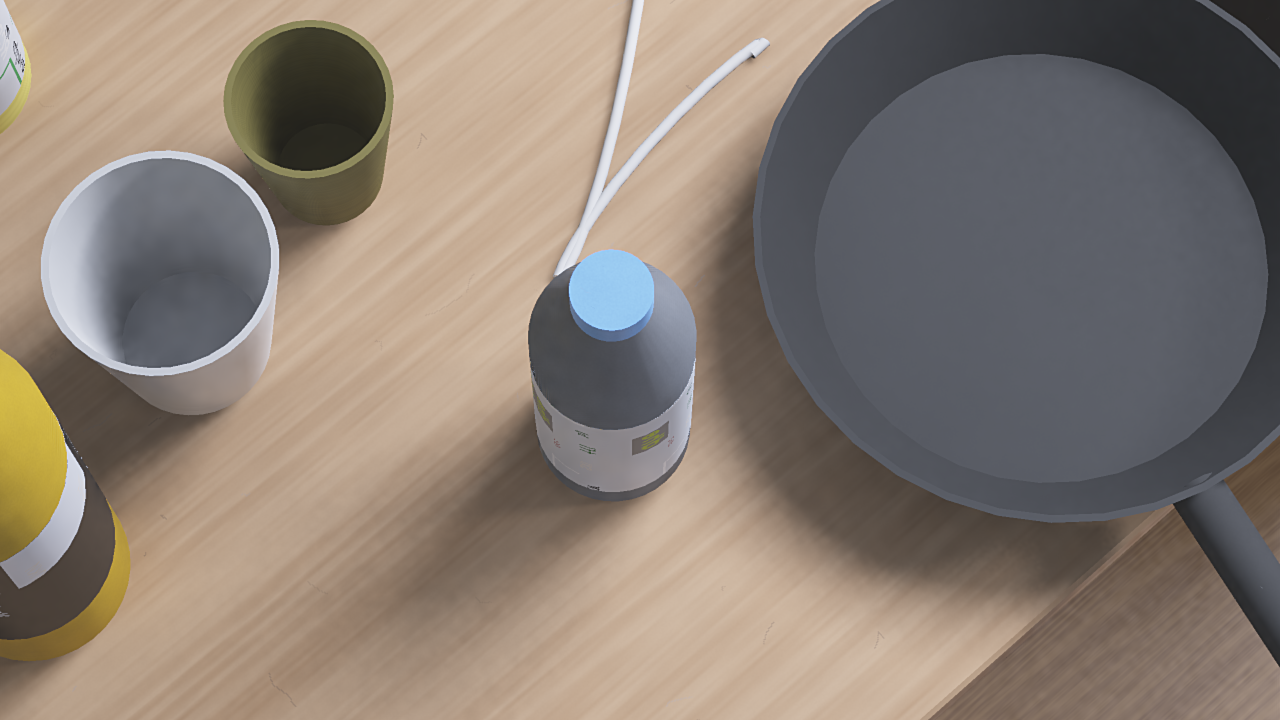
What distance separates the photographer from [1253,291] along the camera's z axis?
4.249ft

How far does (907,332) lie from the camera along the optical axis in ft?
4.230

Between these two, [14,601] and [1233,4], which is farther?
[1233,4]

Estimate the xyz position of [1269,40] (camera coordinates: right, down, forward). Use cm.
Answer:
(34.7, -17.6, 174.5)

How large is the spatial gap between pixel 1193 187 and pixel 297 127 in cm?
37.1

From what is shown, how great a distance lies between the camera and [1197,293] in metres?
1.295

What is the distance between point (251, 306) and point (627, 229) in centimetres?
15.7

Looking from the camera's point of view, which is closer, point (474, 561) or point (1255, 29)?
point (474, 561)

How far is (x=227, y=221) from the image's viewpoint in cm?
124.4

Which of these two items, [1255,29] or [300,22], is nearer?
[300,22]

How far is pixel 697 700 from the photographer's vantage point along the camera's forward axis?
1.248 m

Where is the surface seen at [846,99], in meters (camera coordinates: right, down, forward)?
(0.085, -0.107, 1.300)

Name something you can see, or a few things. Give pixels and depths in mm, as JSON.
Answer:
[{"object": "cup", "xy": [166, 278], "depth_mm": 1295}]

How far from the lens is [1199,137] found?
1315 millimetres

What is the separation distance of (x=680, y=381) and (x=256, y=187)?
244 mm

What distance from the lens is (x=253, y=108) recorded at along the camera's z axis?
1266mm

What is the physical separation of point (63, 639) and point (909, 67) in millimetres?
415

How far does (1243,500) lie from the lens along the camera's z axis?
197.6 cm
